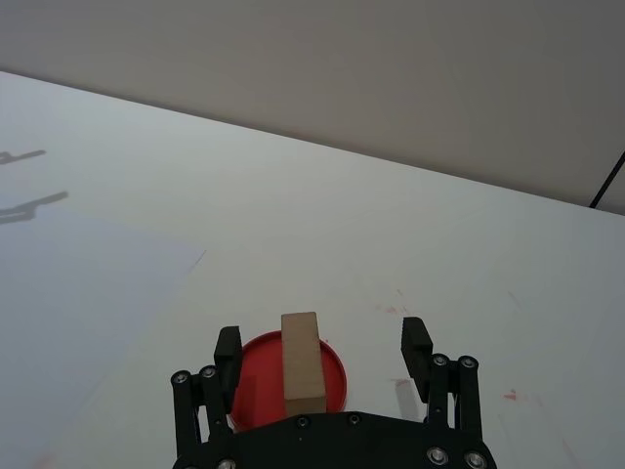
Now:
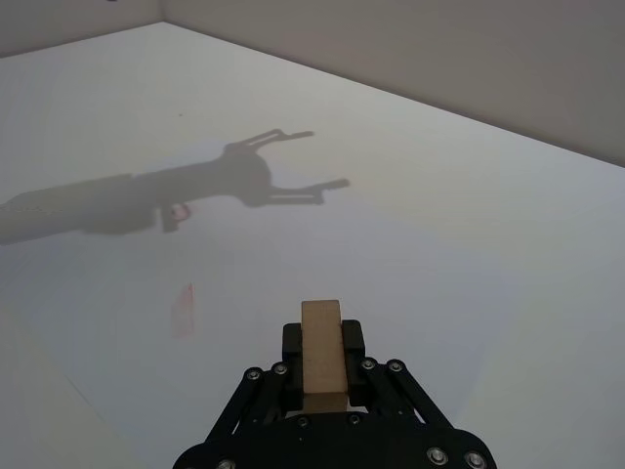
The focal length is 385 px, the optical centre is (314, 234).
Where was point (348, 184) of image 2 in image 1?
[66, 196]
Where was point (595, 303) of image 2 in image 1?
[264, 254]
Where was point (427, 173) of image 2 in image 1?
[151, 172]
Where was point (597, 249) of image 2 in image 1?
[279, 211]
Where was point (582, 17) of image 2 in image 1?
[250, 25]
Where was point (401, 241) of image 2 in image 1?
[108, 237]
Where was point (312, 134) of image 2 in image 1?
[44, 152]
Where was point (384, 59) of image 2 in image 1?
[124, 71]
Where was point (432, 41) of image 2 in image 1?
[155, 52]
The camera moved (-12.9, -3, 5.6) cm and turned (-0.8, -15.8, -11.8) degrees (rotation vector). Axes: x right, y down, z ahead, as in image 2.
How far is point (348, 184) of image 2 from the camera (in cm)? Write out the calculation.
Match in image 1: (66, 196)
Lens distortion: small
Corrected for the turn = (66, 196) rotated by (0.8, 15.8, 11.8) degrees = (207, 161)
Disparity in x = 207 - 348 = -141 px
Pixels from centre = 207 - 314 = -107 px
Depth = (focal length * move right - pixels from centre * move ahead) / disparity = (385 * (-12.9) - (-107) * 5.6) / (-141) = (-4966.5 - (-599.2)) / (-141) = -4367.3 / (-141) = 31.0 cm
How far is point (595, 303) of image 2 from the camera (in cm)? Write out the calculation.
Match in image 1: (264, 254)
Lens distortion: small
Corrected for the turn = (264, 254) rotated by (0.8, 15.8, 11.8) degrees = (368, 249)
Disparity in x = 368 - 595 = -227 px
Pixels from centre = 368 - 314 = 54 px
Depth = (focal length * move right - pixels from centre * move ahead) / disparity = (385 * (-12.9) - 54 * 5.6) / (-227) = (-4966.5 - 302.4) / (-227) = -5268.9 / (-227) = 23.2 cm
